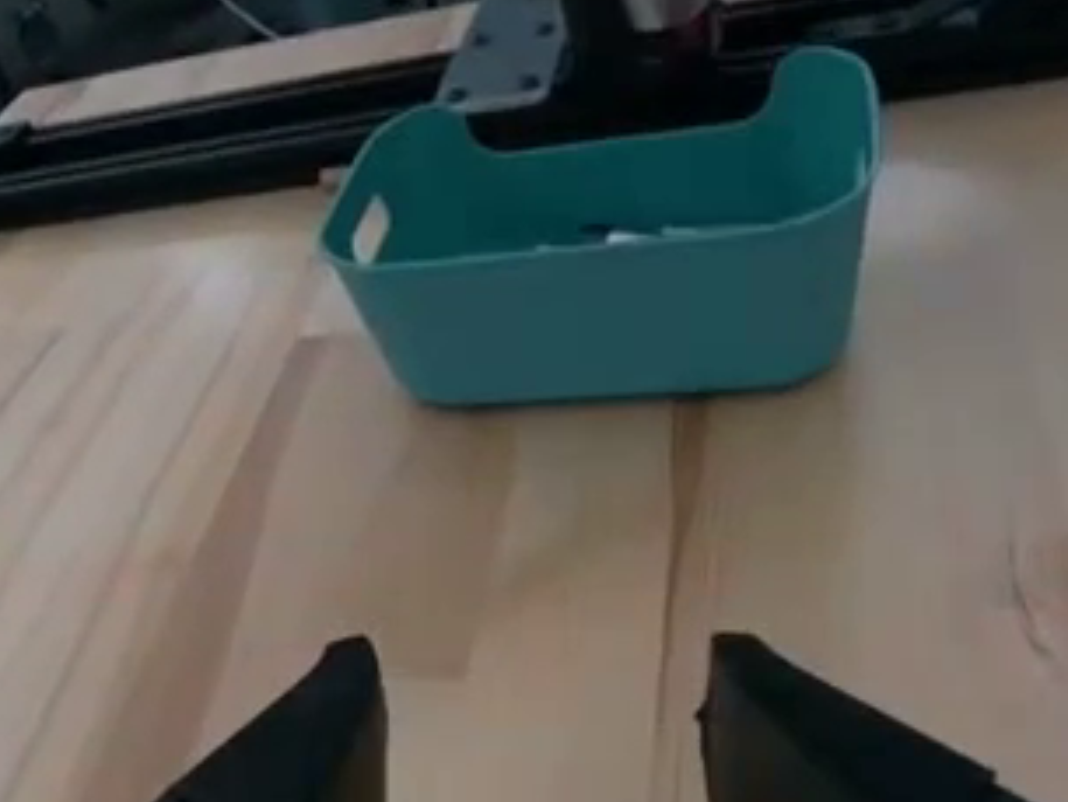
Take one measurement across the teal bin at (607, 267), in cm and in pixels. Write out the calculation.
Physical size ≈ 13.7 cm
Edges: (345, 285), (867, 207)
Size in the image = √((867 − 345)² + (285 − 207)²) = 528 px
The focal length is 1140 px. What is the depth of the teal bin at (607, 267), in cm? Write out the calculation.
Depth = focal length × physical size ÷ size in the image = 1140 × 13.7 ÷ 528 = 29.6 cm
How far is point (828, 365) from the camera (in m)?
0.314
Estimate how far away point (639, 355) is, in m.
0.314
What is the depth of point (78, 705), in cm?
30.4
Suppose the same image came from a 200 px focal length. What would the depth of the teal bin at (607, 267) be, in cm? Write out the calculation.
Depth = focal length × physical size ÷ size in the image = 200 × 13.7 ÷ 528 = 5.2 cm
